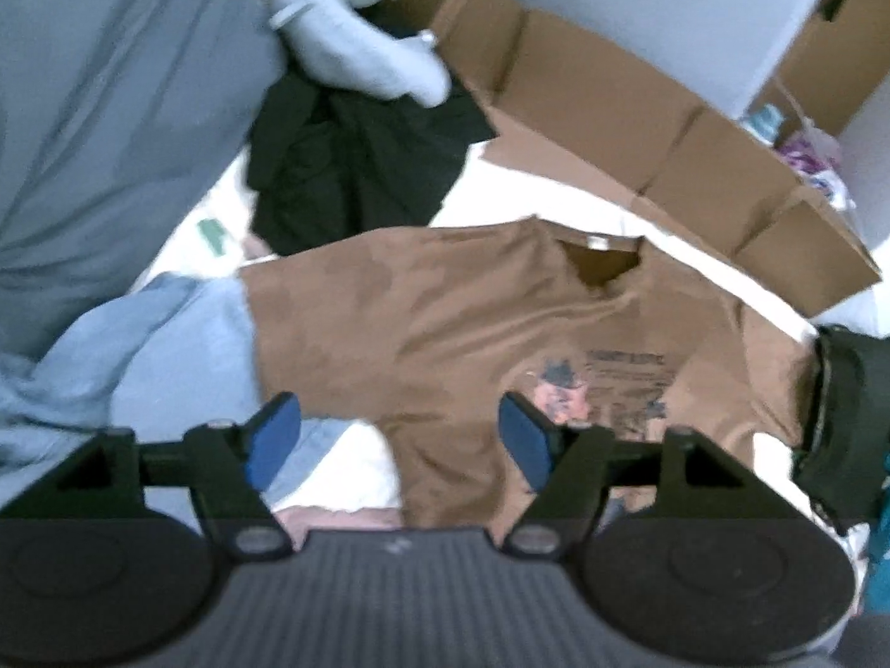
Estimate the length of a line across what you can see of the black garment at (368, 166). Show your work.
Real size ≈ 23.7 cm
Edges: (250, 155), (459, 175)
Size in the image = √((459 − 250)² + (175 − 155)²) = 210 px
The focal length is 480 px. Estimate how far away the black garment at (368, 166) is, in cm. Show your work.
Distance = focal length × real size / size in the image = 480 × 23.7 / 210 = 54.2 cm
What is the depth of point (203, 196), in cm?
50.9
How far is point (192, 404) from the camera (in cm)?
39.2
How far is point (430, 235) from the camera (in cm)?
54.4
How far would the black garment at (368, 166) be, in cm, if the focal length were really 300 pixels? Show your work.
Distance = focal length × real size / size in the image = 300 × 23.7 / 210 = 33.9 cm
